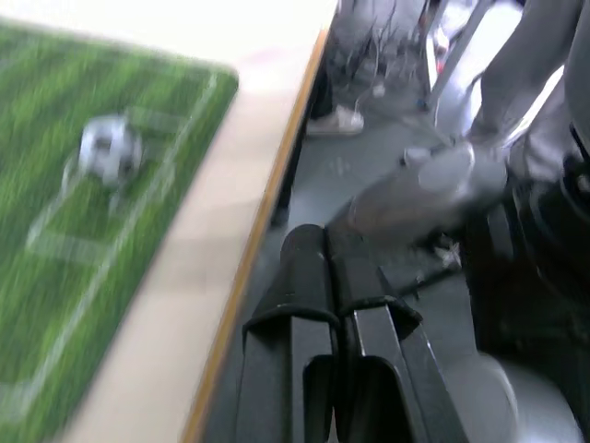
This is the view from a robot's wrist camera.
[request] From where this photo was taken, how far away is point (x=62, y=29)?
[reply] Point (x=62, y=29) sits about 8.7 inches away.
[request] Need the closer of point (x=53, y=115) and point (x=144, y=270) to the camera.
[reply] Looks like point (x=144, y=270).
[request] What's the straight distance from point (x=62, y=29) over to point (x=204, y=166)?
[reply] About 6.1 inches.
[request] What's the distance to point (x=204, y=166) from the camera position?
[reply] Roughly 6.3 inches.
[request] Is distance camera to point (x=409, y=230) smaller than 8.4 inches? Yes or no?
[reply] no
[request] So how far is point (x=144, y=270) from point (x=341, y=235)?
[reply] Roughly 2.7 inches.
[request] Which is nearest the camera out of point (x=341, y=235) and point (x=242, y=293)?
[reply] Point (x=341, y=235), I think.
